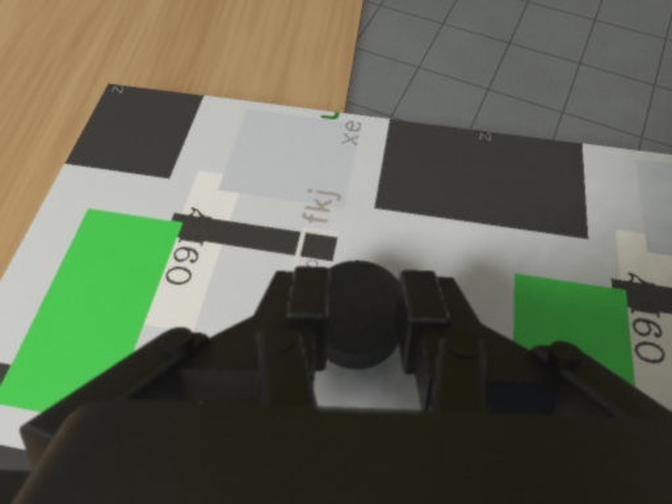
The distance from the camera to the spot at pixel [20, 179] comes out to 15.6 centimeters.
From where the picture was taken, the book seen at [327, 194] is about 13.6 centimeters away.
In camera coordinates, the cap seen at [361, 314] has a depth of 10.8 centimeters.
